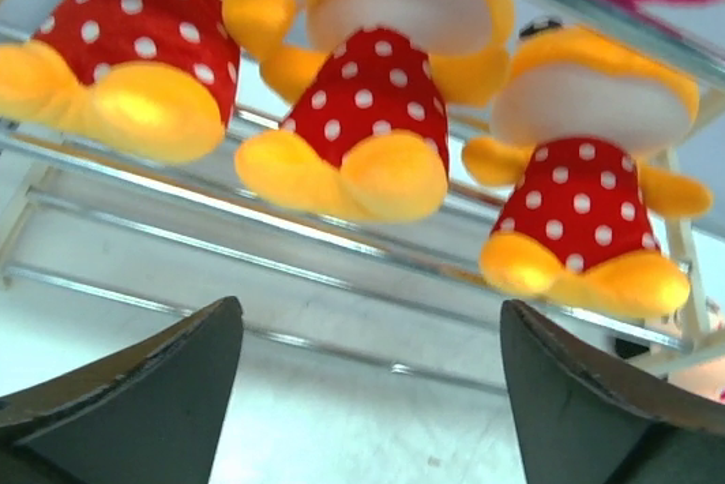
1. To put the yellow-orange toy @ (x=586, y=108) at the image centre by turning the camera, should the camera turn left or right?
right
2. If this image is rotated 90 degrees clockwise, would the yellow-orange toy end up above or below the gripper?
below
